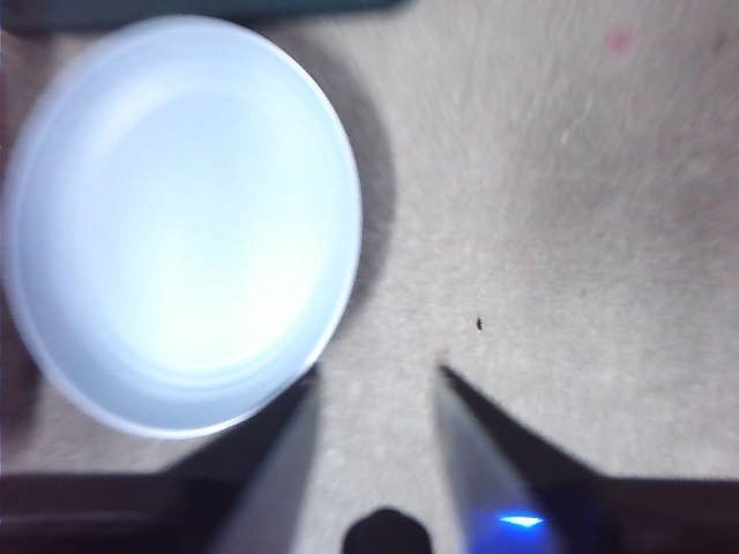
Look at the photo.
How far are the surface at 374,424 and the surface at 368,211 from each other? 10.2 centimetres
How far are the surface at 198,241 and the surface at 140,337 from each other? 6.4 centimetres
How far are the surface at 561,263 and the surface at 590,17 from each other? 10.6 centimetres
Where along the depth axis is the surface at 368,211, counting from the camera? 25.2 centimetres
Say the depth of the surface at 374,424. 24.9 centimetres
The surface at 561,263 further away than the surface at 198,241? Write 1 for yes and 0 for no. 0
